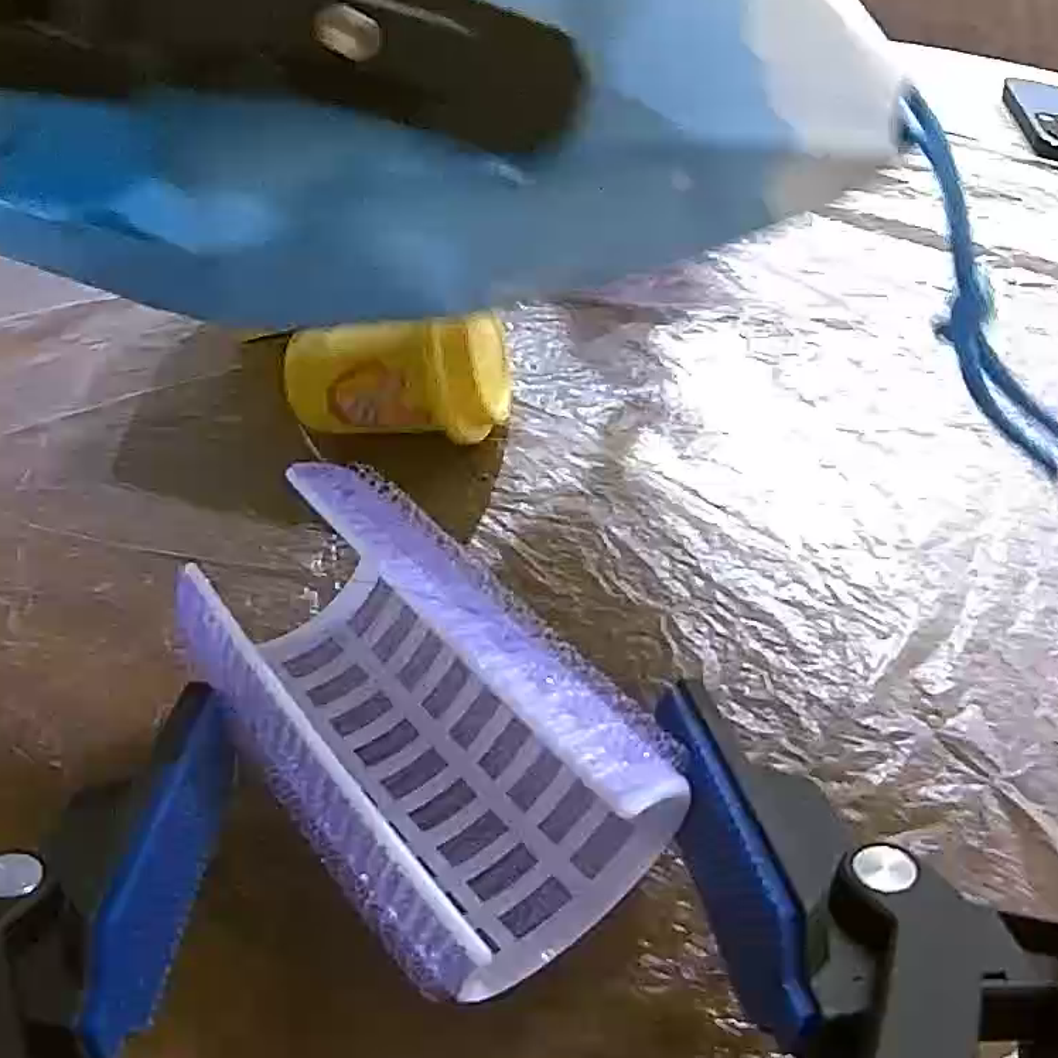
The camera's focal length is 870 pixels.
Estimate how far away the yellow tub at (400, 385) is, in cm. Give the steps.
Physical span ≈ 5.4 cm
Edges: (285, 396), (510, 377)
Apparent span = √((510 - 285)² + (396 - 377)²) = 226 px
Distance = focal length × physical span / apparent span = 870 × 5.4 / 226 = 20.8 cm
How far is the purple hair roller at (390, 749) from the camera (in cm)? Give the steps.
Physical span ≈ 4.4 cm
Edges: (305, 833), (527, 615)
Apparent span = √((527 - 305)² + (833 - 615)²) = 311 px
Distance = focal length × physical span / apparent span = 870 × 4.4 / 311 = 12.3 cm
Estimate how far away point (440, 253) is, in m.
0.113
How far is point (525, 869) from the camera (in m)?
0.099
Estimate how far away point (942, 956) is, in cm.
6.0
